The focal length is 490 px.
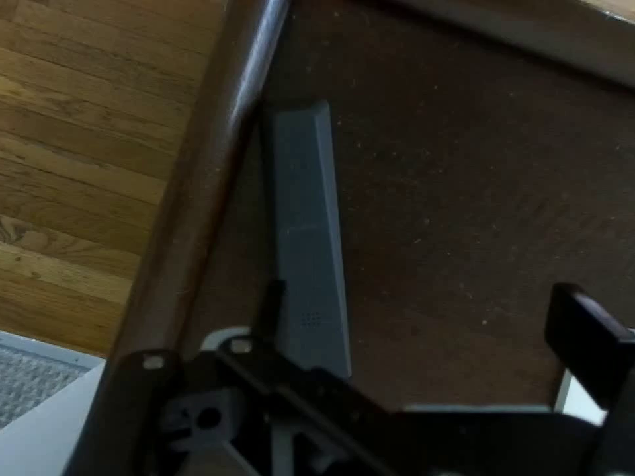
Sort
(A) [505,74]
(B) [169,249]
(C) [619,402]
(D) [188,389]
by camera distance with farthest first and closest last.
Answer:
(A) [505,74] → (B) [169,249] → (D) [188,389] → (C) [619,402]

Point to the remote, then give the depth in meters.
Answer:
(309, 225), 0.294 meters

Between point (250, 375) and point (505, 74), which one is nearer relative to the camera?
point (250, 375)

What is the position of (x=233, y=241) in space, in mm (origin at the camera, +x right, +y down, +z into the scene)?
(-55, 2, 318)

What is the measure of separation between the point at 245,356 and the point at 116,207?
95.1cm

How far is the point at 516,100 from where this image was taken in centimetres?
32.2

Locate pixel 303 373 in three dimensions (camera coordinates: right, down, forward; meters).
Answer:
(-0.003, 0.027, 0.098)

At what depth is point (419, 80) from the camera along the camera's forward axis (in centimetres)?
32.0

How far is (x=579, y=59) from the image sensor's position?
0.315 metres

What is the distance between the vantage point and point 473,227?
322 mm

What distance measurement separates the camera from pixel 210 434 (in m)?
0.118

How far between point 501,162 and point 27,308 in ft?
3.230

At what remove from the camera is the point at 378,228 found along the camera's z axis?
321 mm

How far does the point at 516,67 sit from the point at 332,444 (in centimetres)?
31.1

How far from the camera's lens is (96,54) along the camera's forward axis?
968 millimetres

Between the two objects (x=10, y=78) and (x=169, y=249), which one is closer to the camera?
(x=169, y=249)

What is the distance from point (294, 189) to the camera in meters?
0.294
